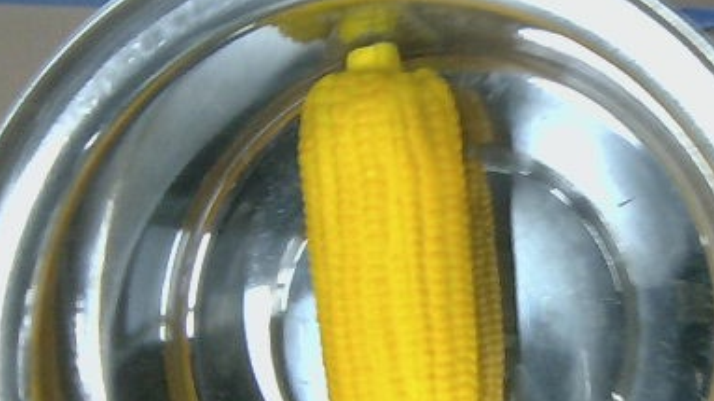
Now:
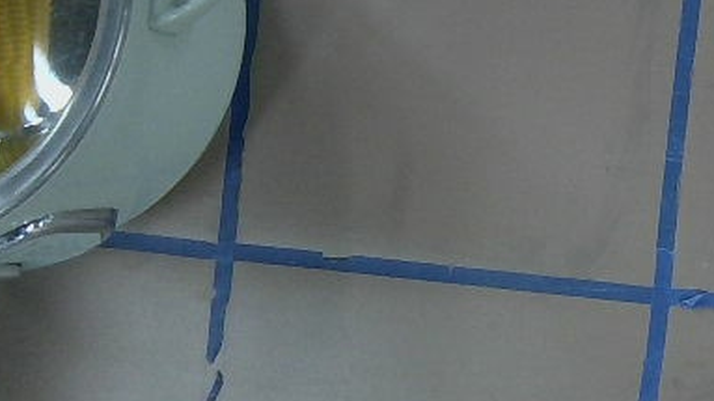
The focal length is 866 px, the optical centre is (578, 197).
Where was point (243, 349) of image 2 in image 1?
out of view
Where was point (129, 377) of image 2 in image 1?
out of view
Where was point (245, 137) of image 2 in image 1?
out of view
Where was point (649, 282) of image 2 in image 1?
out of view
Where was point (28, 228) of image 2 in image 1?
out of view
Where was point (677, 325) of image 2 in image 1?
out of view
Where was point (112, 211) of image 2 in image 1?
out of view
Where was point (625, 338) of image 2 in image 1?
out of view
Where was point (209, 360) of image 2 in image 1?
out of view
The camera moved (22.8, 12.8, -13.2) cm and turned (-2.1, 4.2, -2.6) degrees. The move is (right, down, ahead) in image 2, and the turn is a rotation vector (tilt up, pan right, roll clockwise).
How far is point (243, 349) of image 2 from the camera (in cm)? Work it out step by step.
Same point in image 1: out of view, so can't triangulate
Depth by eye ≈ 48.5 cm
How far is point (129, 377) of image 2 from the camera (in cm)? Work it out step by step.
Same point in image 1: out of view, so can't triangulate
Depth by eye ≈ 48.6 cm
